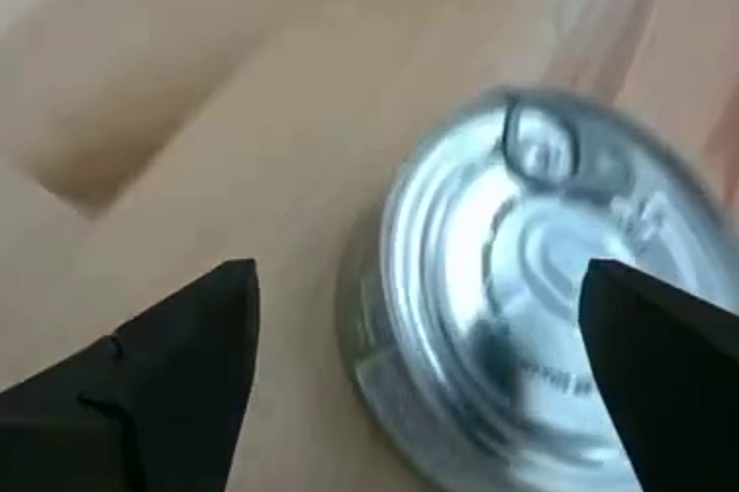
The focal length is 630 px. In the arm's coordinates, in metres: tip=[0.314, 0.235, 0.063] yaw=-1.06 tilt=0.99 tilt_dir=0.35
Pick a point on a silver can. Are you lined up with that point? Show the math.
Silver can: pixel (549, 316)
Spot straight below the gripper: (403, 298)
Gap right in the picture: about 0.029 m
Gap up in the picture: about -0.001 m
Picture right, in the arm's axes = (cos(yaw), sin(yaw)) = (cos(-1.06), sin(-1.06)) = (0.489, -0.872)
Picture up, in the arm's axes = (-sin(yaw), cos(yaw)) = (0.872, 0.489)
Move = gap right * picture right + gap up * picture up = 0.029 * (0.489, -0.872) + (-0.001) * (0.872, 0.489) = (0.013, -0.026) m
Target = tip + move = (0.314, 0.235) + (0.013, -0.026) = (0.327, 0.209) m
Distance to move = sqrt(0.013^2 + (-0.026)^2) = 0.029 m
Lined up (within 0.02 m)? 0.029 >= 0.02, so no
